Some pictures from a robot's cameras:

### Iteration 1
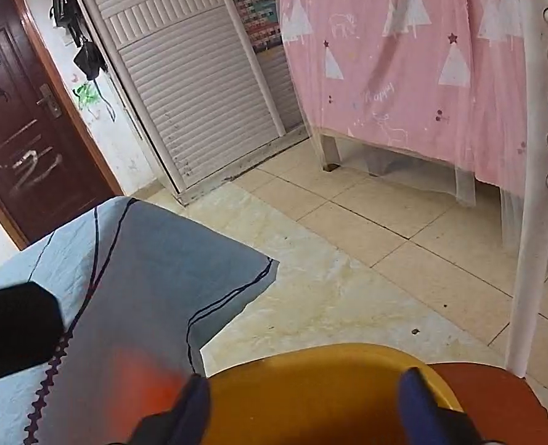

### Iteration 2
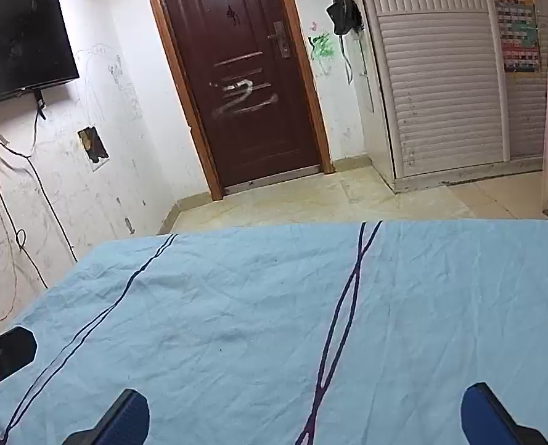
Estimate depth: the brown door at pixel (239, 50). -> The depth is 241.6 centimeters.
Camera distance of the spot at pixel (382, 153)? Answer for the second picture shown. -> 220.2 centimeters.
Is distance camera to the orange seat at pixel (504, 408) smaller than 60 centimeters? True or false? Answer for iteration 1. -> True
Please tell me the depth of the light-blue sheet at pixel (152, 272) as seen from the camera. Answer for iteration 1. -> 32.2 centimeters from the camera.
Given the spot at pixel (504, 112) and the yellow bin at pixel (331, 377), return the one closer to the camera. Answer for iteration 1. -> The yellow bin at pixel (331, 377) is closer.
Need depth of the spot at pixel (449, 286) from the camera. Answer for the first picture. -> Its depth is about 105.3 centimeters.
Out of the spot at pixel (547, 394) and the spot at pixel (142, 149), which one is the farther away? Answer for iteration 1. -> The spot at pixel (142, 149) is deeper.
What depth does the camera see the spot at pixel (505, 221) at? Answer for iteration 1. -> The depth is 100.8 centimeters.
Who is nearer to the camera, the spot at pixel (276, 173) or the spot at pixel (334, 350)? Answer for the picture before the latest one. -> The spot at pixel (334, 350) sits closer.
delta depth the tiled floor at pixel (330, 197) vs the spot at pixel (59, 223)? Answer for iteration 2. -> Roughly 94.6 centimeters farther from the camera.
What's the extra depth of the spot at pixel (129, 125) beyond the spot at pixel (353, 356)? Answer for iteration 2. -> 209.4 centimeters.
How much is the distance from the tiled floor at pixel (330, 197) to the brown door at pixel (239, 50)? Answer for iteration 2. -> That's roughly 119.5 centimeters.
